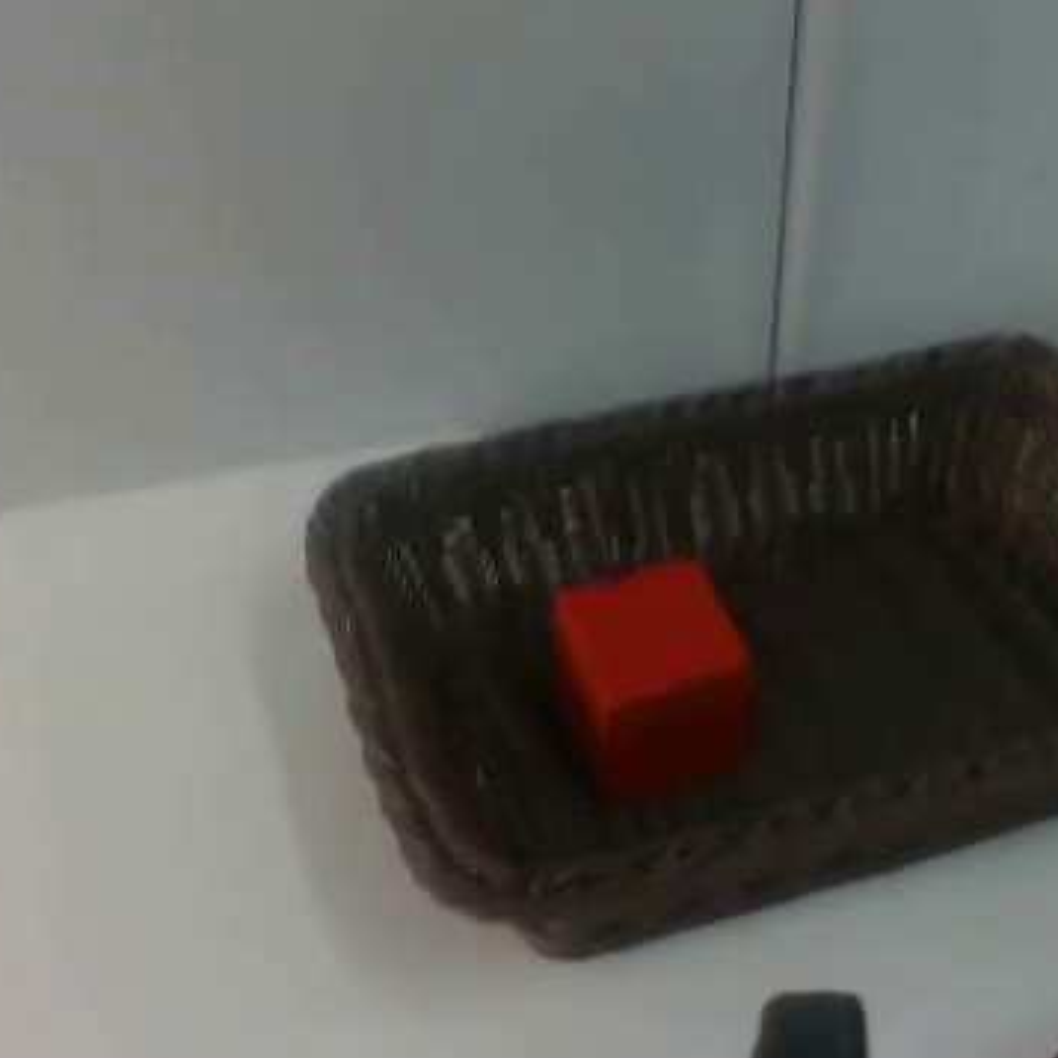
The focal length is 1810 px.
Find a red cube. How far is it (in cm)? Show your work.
Position in the image: (653, 656)
Edge pixels: (631, 574), (684, 781)
Size in pixels = √((684 − 631)² + (781 − 574)²) = 214 px
Real size ≈ 6.8 cm
Distance = focal length × real size / size in pixels = 1810 × 6.8 / 214 = 57.5 cm
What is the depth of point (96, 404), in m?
0.665
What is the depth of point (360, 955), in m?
0.559
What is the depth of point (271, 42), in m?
0.592
